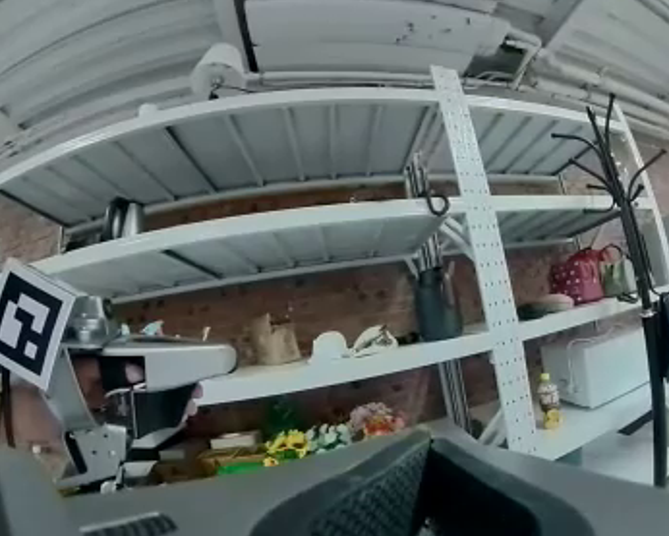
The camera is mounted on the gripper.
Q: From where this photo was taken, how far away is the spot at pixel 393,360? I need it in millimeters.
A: 719 mm
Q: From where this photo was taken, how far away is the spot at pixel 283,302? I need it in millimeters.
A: 1436 mm
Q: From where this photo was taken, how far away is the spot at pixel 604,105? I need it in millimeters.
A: 1443 mm
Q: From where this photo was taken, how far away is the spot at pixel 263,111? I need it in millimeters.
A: 976 mm
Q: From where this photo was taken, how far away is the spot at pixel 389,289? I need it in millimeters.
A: 1424 mm
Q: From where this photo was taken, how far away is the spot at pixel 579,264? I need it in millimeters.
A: 895 mm
